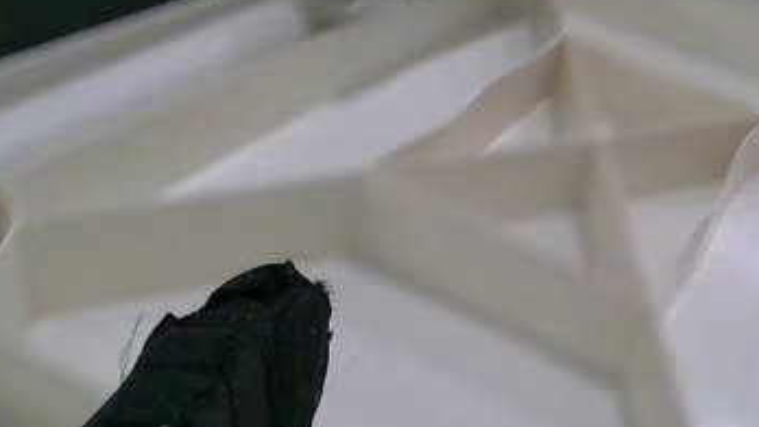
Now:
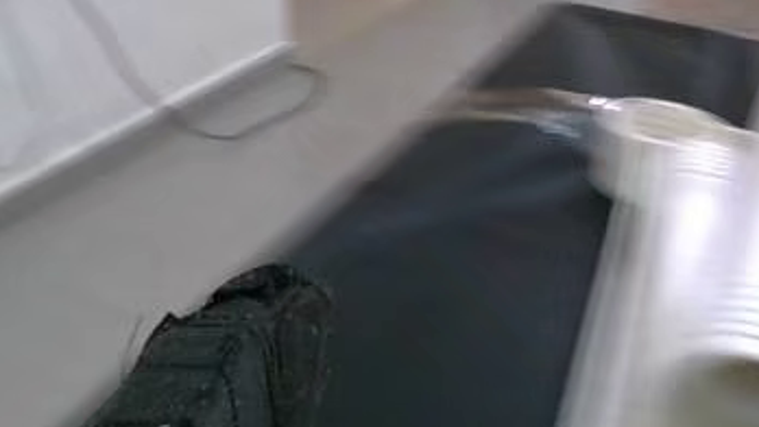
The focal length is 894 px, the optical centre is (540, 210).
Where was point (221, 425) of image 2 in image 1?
on the gripper
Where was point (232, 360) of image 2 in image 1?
on the gripper
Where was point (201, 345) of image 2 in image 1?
on the gripper
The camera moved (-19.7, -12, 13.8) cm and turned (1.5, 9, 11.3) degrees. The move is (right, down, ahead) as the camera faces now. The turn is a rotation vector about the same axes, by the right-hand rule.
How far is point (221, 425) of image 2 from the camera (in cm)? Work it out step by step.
In image 1: it moves with the camera, so can't triangulate
Estimated depth: about 7.4 cm
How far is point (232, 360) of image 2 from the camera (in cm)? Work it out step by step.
In image 1: it moves with the camera, so can't triangulate
Estimated depth: about 7.8 cm
